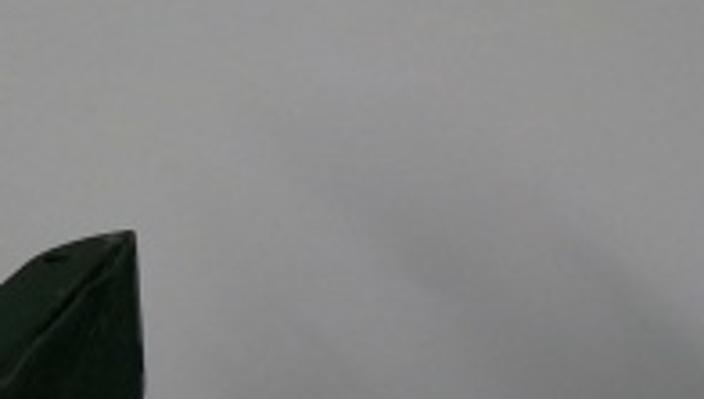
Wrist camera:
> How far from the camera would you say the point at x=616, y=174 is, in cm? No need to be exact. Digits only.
19
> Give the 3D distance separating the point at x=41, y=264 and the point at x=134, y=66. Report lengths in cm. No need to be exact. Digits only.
15
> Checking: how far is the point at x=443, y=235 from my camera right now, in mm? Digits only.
183
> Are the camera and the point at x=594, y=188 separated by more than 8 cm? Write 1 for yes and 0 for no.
1
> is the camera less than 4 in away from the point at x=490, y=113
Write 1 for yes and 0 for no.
0
